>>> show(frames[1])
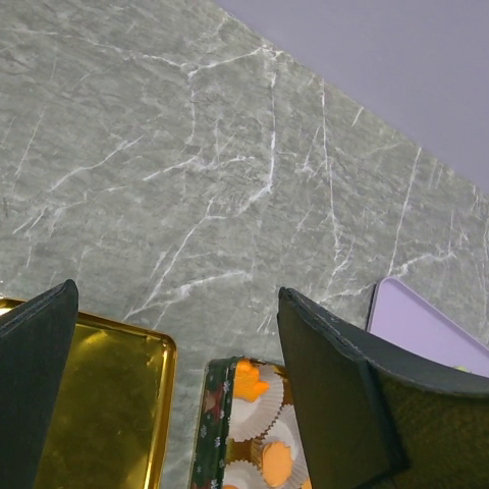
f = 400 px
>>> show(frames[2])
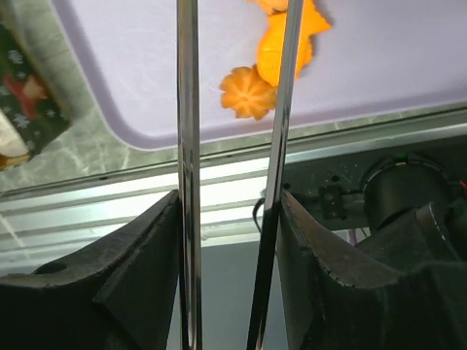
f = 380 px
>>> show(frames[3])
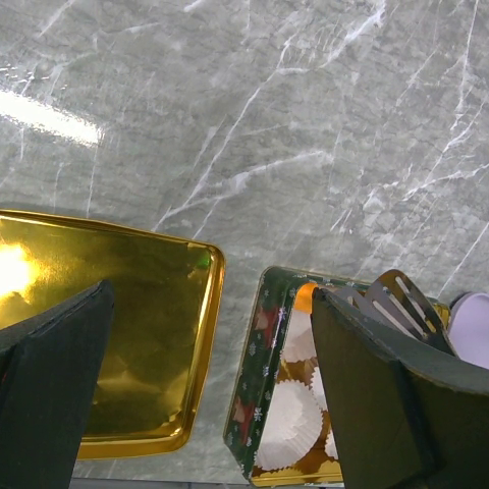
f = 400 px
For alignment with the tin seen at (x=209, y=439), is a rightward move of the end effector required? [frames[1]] yes
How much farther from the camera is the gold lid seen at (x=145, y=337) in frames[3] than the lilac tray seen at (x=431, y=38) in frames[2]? 60 mm
